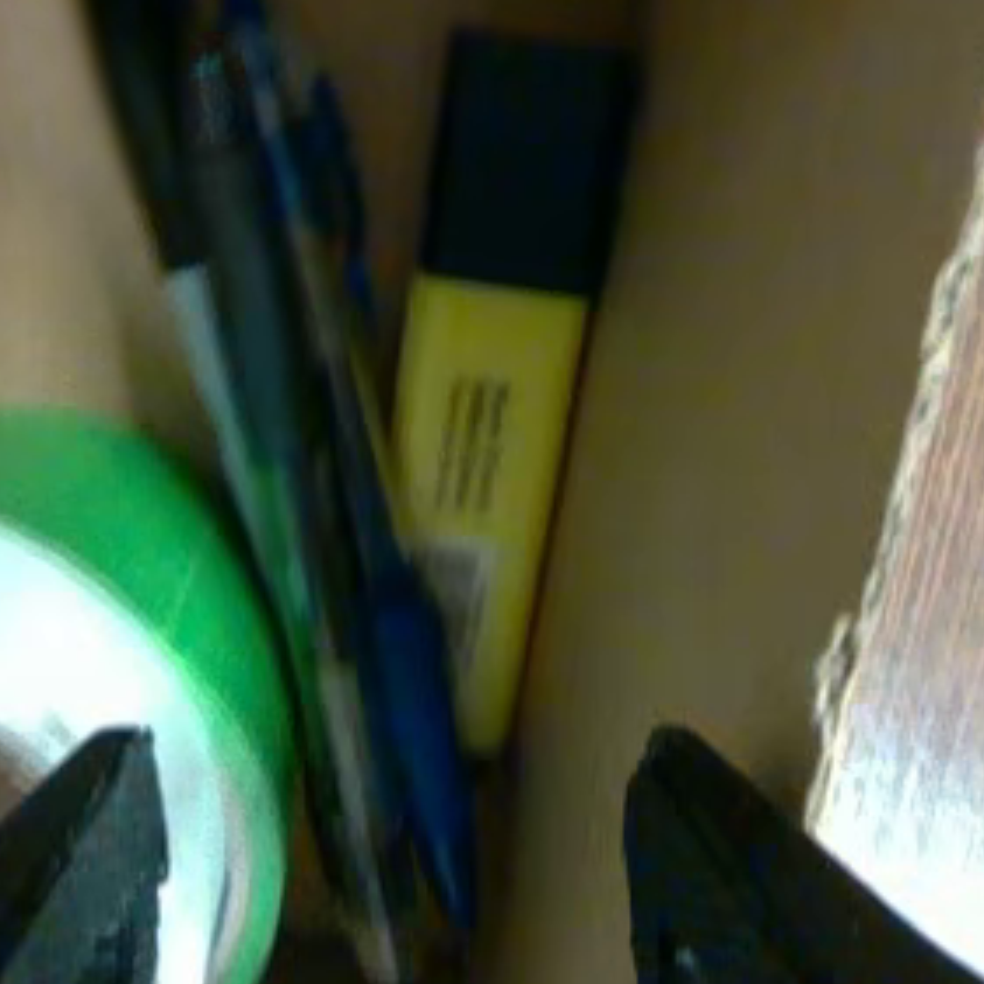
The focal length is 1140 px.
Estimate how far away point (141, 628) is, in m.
0.133
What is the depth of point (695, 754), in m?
0.085
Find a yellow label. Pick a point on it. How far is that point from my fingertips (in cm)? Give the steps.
Where the fingertips would meet: pixel (404, 786), depth: about 9.5 cm
Yellow label: pixel (488, 362), depth: about 16.8 cm
Ahead = object depth - fingertip depth = 16.8 - 9.5 = 7.3 cm
Right of the fingertips: about 1.2 cm
Down from the fingertips: about -3.7 cm
Straight-line distance = sqrt(ahead^2 + right^2 + down^2) = sqrt(7.3^2 + 1.2^2 + (-3.7)^2) = 8.3 cm
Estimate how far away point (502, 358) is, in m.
0.168
